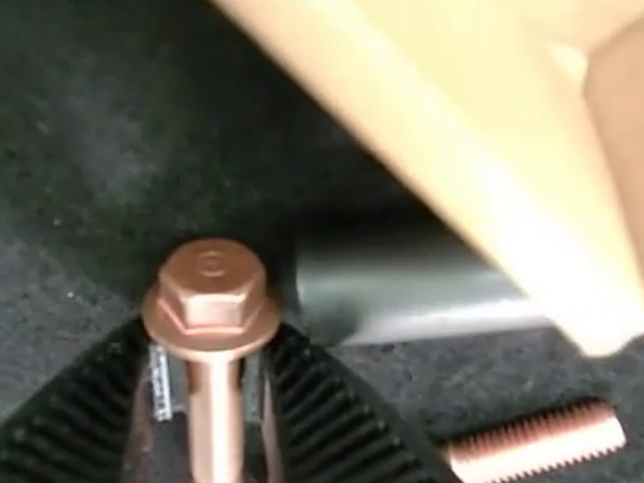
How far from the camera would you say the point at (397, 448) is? ~9.1 cm.
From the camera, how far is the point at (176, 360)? ~11.4 cm.
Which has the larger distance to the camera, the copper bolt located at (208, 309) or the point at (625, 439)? The point at (625, 439).
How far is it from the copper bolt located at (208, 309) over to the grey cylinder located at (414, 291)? ~2.8 cm.
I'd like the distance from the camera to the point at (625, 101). ~8.2 cm.
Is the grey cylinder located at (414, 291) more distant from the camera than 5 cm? Yep.
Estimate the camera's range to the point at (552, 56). ~8.3 cm.
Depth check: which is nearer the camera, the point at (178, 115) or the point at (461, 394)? The point at (178, 115).
